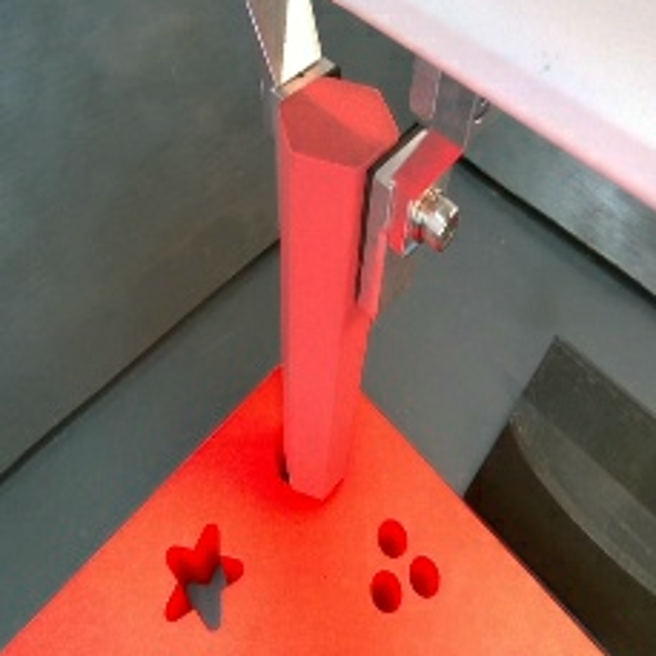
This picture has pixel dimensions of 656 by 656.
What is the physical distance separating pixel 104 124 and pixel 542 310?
1.149 ft

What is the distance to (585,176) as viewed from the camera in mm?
404

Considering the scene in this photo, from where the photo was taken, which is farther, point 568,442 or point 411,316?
point 411,316

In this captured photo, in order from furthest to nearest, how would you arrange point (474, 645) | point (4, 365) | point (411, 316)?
point (411, 316), point (4, 365), point (474, 645)

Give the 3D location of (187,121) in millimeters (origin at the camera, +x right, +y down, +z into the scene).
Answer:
(-104, -115, 330)

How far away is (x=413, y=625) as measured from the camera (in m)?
0.208

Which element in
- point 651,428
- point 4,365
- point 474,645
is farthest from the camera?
point 651,428

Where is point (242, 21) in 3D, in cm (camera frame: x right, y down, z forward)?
(-6.8, -18.2, 35.4)

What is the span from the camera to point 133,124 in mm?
308

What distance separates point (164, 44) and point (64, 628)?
284mm

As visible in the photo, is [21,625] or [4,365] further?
[4,365]

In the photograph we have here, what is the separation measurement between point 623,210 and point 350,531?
0.330 meters

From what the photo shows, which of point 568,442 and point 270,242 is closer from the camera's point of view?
point 568,442

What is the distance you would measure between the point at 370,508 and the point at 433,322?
0.160m

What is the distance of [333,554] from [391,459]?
5.1cm

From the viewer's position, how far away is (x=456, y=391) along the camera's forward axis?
33.2cm

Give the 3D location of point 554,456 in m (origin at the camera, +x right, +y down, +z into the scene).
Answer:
(0.152, 0.065, 0.305)

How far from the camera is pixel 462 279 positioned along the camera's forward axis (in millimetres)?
385

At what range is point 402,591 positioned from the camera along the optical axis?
215mm

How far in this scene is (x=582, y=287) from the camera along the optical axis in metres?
0.393

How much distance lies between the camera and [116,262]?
30.3cm

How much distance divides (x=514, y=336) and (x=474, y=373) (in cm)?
4.8

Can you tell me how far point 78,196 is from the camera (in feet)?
0.947
